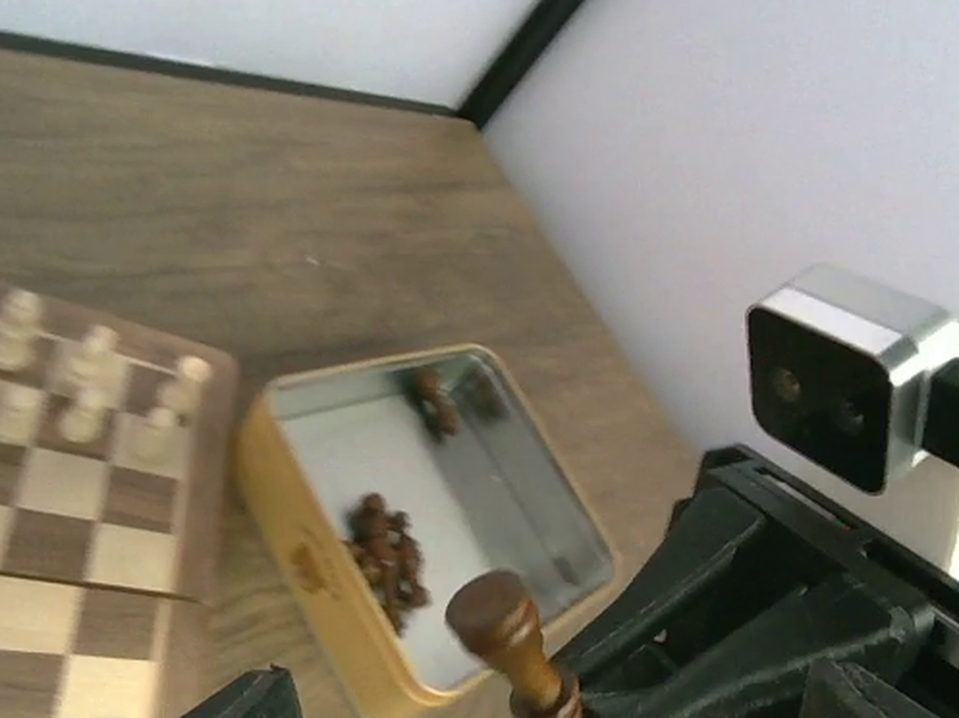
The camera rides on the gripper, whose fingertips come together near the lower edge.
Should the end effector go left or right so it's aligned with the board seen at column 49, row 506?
left
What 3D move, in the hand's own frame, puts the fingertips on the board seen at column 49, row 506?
left 21.0 cm; down 8.7 cm; forward 20.0 cm
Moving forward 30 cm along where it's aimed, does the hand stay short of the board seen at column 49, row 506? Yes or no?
no
